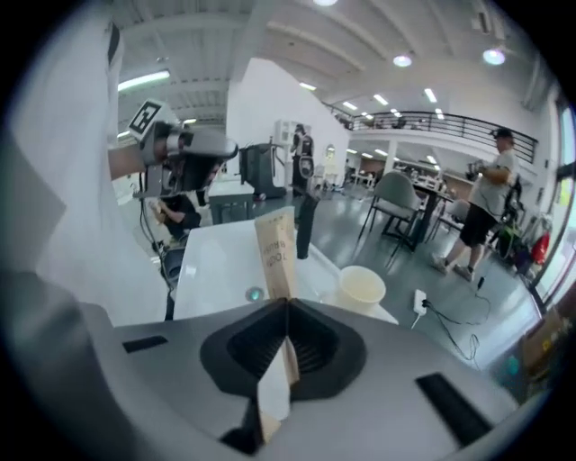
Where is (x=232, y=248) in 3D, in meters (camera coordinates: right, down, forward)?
(-0.199, 0.053, 0.443)

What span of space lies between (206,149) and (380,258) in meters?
1.540

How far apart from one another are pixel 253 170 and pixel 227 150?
2.769 meters

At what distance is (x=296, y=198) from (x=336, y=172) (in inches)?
105.62

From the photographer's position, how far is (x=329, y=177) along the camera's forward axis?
15.483ft

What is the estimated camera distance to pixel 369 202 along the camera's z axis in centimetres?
342.9

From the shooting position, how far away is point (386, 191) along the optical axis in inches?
43.47

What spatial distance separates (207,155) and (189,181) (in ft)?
0.188

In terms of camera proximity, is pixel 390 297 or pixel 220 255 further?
pixel 390 297

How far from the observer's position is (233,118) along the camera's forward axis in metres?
2.246

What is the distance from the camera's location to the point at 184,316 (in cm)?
21.3

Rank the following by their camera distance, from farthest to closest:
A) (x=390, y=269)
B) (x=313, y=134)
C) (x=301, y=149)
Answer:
1. (x=313, y=134)
2. (x=301, y=149)
3. (x=390, y=269)

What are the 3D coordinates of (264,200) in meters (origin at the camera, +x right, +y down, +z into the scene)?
(-0.565, -0.685, 2.809)

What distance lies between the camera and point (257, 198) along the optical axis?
2.703 metres

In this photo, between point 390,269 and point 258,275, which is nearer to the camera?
point 258,275

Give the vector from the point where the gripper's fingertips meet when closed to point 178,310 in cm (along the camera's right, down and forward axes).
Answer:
(-23.8, 11.7, 11.5)

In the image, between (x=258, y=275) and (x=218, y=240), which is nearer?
(x=258, y=275)

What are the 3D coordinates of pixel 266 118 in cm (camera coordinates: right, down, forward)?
(-62.4, -298.3, 290.1)

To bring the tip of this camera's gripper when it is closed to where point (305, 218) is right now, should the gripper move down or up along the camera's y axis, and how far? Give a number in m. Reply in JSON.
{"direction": "up", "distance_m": 0.089}

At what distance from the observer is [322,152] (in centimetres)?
415.1

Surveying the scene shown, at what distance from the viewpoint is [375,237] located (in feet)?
5.316

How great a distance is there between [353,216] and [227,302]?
2.406 m

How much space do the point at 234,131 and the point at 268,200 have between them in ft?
5.648

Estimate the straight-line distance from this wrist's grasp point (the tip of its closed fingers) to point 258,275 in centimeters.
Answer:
26.8

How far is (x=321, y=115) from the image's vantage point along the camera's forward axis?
354.7 cm

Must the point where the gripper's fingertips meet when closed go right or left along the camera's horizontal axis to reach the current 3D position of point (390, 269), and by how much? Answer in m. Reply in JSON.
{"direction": "right", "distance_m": 0.945}

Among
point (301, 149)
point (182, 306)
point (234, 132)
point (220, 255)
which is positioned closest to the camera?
point (182, 306)
